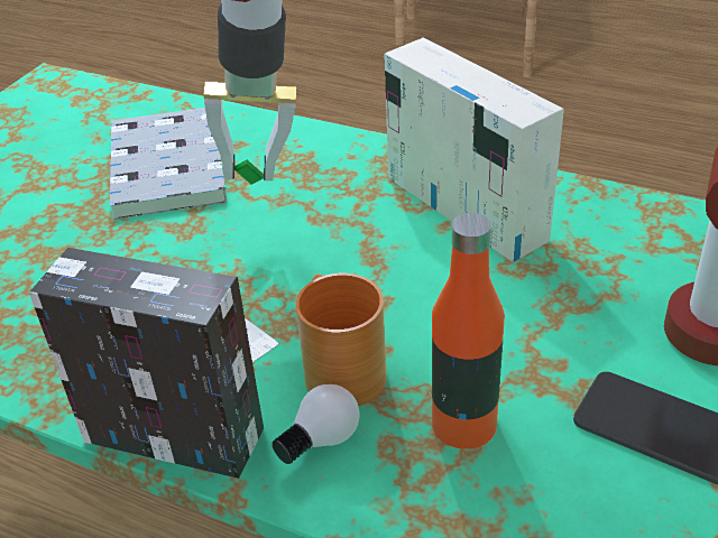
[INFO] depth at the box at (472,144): 1001 millimeters
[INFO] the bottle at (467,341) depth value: 754 millimeters
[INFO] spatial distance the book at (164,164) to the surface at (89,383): 446 millimeters
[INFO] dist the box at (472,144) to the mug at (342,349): 298 millimeters
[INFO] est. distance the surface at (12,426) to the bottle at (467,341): 452 millimeters
